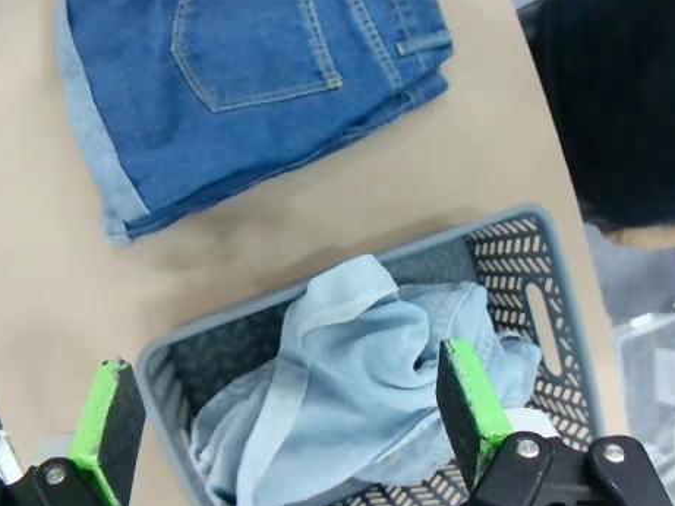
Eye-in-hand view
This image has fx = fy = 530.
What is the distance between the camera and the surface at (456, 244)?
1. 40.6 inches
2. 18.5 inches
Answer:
2
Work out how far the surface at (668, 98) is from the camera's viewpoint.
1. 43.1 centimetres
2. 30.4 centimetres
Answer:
1
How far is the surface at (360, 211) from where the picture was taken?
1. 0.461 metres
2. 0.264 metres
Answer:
1
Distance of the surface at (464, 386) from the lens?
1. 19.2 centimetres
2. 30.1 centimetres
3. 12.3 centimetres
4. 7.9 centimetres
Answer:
3
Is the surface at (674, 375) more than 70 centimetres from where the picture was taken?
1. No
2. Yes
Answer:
2
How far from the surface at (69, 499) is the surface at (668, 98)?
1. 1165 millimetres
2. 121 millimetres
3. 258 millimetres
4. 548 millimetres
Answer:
4
